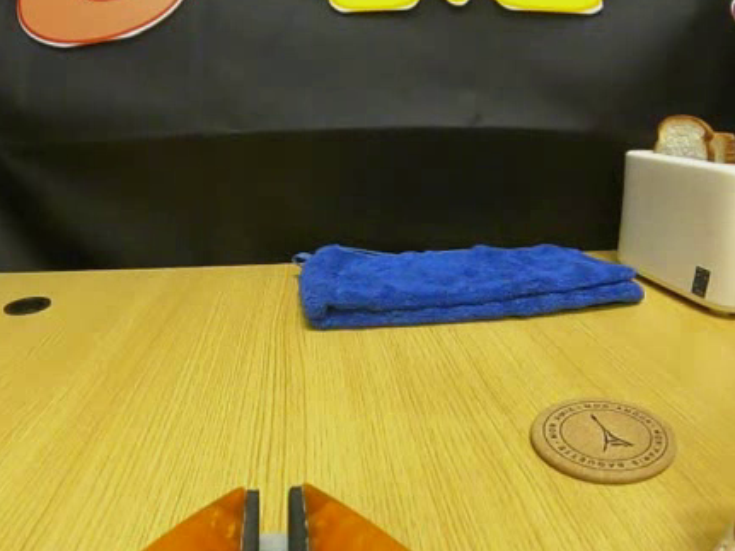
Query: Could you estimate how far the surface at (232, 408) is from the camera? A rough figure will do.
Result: Around 34 cm.
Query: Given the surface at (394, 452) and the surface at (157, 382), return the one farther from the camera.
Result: The surface at (157, 382) is further away.
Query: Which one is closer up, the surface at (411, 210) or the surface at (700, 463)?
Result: The nearer one is the surface at (700, 463).
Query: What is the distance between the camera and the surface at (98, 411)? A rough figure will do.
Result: 32 cm.
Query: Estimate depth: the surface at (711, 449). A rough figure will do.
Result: About 26 cm from the camera.
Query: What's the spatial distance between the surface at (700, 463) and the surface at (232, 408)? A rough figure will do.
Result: About 29 cm, straight-line.
